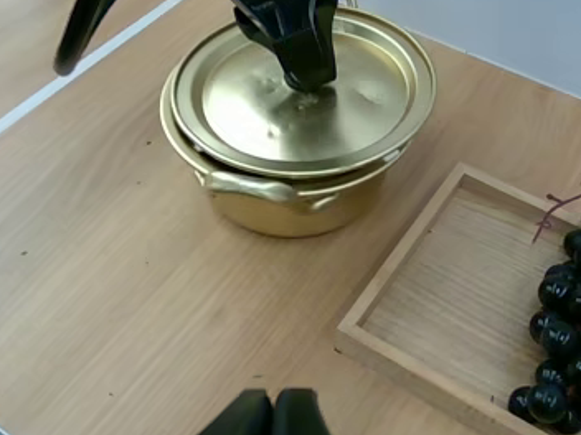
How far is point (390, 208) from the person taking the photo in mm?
449

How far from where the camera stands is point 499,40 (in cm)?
53.1

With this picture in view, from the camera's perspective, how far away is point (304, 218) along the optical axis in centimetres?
40.1

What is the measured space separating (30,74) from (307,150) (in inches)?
11.38

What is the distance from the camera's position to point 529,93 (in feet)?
1.715

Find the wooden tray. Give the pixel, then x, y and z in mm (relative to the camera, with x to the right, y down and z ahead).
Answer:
[443,289], at (96, 45, 394)

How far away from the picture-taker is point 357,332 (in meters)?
0.360

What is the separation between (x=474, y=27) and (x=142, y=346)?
1.226ft

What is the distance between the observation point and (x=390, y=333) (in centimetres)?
37.5

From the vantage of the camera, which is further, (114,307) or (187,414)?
(114,307)

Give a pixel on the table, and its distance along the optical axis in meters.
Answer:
[32, 256], 0.430 meters

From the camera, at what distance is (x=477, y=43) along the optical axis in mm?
546

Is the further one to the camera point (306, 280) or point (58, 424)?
point (306, 280)

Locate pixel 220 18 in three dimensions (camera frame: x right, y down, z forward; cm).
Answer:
(-6.1, -17.9, 59.1)

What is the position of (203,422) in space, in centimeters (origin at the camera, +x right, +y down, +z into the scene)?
(-4.7, 11.4, 35.5)

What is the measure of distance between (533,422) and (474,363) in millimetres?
49

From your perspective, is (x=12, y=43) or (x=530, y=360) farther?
(x=12, y=43)

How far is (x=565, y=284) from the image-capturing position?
13.67 inches

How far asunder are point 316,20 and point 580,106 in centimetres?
29.0
